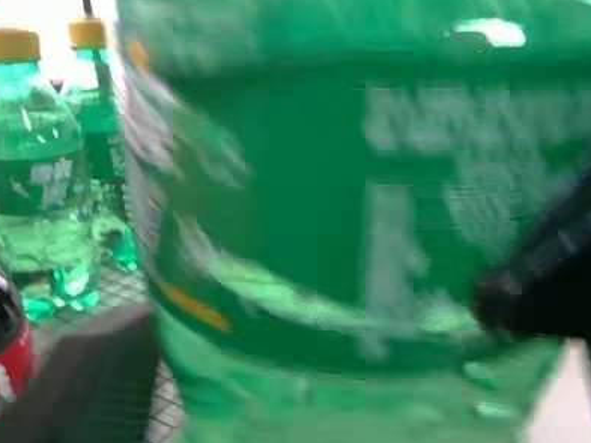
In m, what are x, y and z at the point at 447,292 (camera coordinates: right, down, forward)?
(0.016, 0.008, 0.062)

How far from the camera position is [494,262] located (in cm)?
6.1

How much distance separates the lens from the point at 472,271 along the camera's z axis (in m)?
0.061

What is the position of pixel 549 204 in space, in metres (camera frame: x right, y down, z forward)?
(0.027, -0.002, 0.062)

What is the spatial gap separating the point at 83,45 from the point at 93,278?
0.462 ft

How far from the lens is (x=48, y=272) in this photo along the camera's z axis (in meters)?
0.335

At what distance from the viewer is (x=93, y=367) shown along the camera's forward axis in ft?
0.231

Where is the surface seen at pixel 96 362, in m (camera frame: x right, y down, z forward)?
(-0.024, 0.017, 0.071)

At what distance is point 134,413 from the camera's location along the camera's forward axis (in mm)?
80

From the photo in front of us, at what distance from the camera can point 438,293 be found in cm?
6.2

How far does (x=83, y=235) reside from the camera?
34.5cm

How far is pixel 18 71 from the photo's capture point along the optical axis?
1.042ft

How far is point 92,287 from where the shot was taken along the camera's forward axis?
36.0 centimetres
